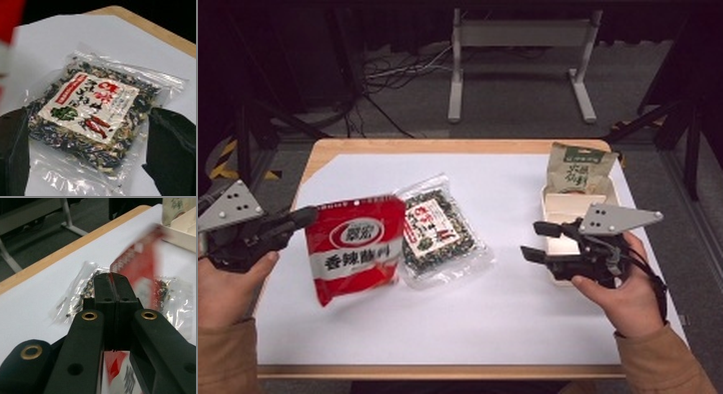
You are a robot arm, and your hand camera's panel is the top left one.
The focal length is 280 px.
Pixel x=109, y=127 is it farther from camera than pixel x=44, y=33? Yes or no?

no

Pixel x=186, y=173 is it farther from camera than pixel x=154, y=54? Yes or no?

no

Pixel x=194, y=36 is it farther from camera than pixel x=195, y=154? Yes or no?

yes

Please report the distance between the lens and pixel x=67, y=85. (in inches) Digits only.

15.9

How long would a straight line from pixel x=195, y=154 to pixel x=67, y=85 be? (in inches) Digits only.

13.4

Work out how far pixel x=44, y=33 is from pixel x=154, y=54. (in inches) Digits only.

8.7

